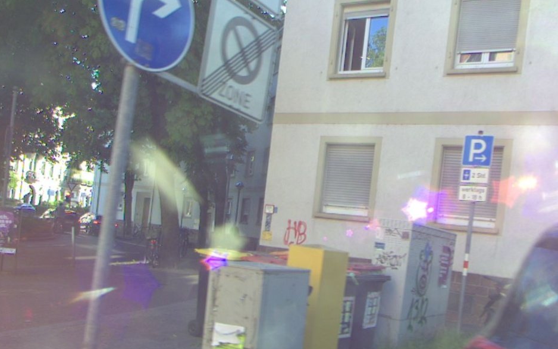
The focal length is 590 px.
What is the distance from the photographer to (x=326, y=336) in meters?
5.36

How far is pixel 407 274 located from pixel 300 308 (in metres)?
2.89

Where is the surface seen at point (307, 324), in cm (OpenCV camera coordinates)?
(26, 129, 512)

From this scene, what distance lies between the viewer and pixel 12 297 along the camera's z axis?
867 centimetres

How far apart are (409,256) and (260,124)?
4.11 m

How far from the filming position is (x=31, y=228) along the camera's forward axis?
26.8 metres

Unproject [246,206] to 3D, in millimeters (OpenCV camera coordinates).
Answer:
(-2133, 2085, 39219)

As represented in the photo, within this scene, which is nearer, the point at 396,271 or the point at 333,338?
the point at 333,338

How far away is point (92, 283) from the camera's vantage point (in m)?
11.2

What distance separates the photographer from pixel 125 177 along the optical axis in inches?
1830

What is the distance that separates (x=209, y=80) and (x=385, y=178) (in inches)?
376

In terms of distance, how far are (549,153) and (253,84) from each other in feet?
28.8

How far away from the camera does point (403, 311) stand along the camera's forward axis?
7248 millimetres

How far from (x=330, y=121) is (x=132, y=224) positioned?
40.9m

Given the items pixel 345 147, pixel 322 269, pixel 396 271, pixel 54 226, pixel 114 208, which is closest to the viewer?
pixel 322 269

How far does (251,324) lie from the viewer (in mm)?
4347

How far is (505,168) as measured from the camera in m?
11.2

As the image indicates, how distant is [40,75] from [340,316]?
429 inches

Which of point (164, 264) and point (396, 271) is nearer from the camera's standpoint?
point (396, 271)

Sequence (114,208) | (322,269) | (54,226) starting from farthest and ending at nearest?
(114,208) → (54,226) → (322,269)

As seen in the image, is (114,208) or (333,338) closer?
(333,338)

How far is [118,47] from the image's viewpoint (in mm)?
2838

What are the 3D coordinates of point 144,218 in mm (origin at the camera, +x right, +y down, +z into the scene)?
(-11822, 3753, 51997)
